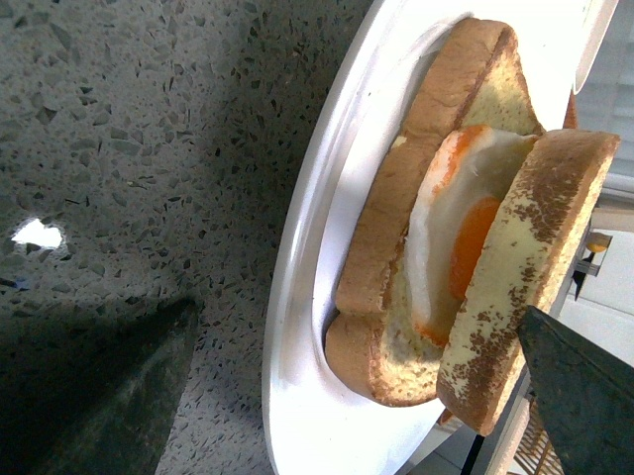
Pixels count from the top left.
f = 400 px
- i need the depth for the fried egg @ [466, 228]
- 12.3 cm
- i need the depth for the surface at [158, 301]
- 9.1 cm
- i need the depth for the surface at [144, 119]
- 7.3 cm
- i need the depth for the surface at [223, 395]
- 12.2 cm
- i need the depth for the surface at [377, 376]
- 13.8 cm
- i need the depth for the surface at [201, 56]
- 7.8 cm
